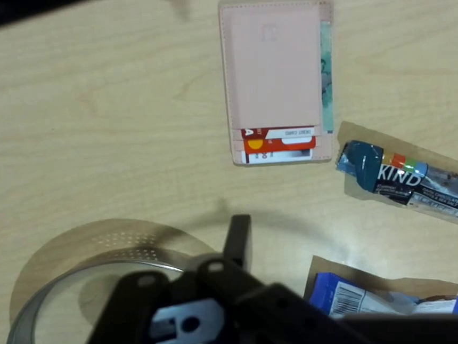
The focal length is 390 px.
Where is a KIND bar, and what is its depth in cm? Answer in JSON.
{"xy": [422, 186], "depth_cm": 30.1}
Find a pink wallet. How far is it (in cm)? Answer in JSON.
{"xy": [275, 33], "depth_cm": 27.2}
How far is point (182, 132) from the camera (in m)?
0.297
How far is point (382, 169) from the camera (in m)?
0.291
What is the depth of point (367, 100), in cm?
29.8
